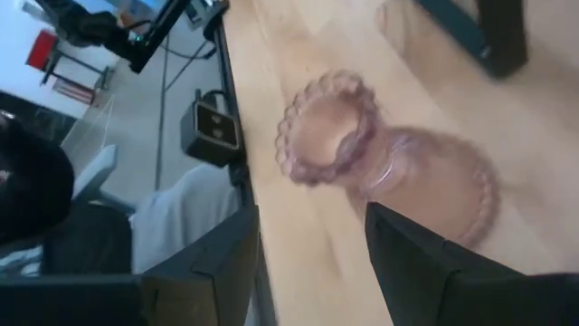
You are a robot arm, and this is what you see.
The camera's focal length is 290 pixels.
<question>How far is it from the spot at pixel (140, 141) over to the spot at pixel (536, 116) (inches)? Reply in plain English.</question>
<answer>The estimated distance from the spot at pixel (536, 116) to the spot at pixel (140, 141) is 130.2 inches.</answer>
<question>How far is it from the spot at pixel (225, 22) over to the spot at pixel (168, 237) (inches)? Reply in plain English.</question>
<answer>The estimated distance from the spot at pixel (168, 237) to the spot at pixel (225, 22) is 19.0 inches.</answer>
<question>How far is it from the spot at pixel (400, 88) over to the spot at pixel (326, 279) (inches)? Reply in plain English.</question>
<answer>The estimated distance from the spot at pixel (326, 279) to the spot at pixel (400, 88) is 5.1 inches.</answer>
